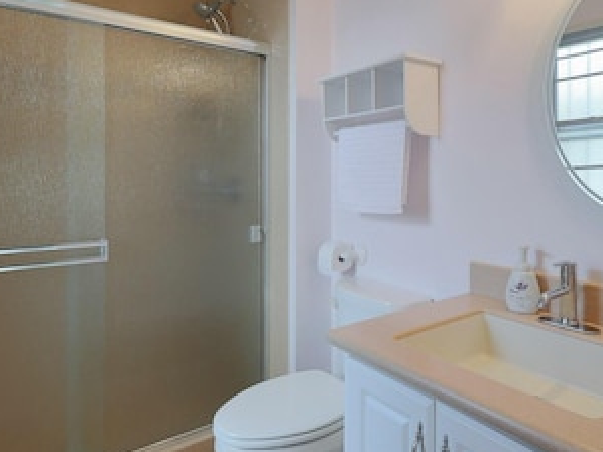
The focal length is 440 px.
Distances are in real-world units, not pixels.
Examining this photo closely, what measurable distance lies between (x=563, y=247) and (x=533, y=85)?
0.46m

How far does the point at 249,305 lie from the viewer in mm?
2229

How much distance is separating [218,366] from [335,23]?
1.67m

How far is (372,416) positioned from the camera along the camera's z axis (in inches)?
41.9

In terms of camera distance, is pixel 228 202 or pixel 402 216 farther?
pixel 228 202

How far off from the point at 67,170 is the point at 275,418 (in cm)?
121

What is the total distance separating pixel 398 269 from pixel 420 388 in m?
0.80

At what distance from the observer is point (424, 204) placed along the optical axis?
153 centimetres

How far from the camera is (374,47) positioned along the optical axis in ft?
5.61

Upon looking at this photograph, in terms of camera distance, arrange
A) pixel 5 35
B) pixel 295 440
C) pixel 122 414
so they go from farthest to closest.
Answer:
1. pixel 122 414
2. pixel 5 35
3. pixel 295 440

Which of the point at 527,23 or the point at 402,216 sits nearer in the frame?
the point at 527,23

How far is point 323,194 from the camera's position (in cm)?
204

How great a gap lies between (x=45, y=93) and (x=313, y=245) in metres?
1.20

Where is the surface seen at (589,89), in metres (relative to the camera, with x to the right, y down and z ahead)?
(0.76, -0.36, 1.02)

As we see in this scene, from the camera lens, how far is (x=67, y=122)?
1.81 m

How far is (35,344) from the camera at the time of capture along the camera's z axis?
6.13ft

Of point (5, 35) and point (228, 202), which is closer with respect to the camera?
point (5, 35)

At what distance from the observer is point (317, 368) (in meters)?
2.11

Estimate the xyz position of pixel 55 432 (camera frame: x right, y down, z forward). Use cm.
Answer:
(-89, 76, 193)

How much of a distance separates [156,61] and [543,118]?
1.56 m

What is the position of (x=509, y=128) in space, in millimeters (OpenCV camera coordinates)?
(640, -300, 1225)

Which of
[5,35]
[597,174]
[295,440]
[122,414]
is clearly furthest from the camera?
[122,414]

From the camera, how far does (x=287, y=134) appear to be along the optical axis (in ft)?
6.62
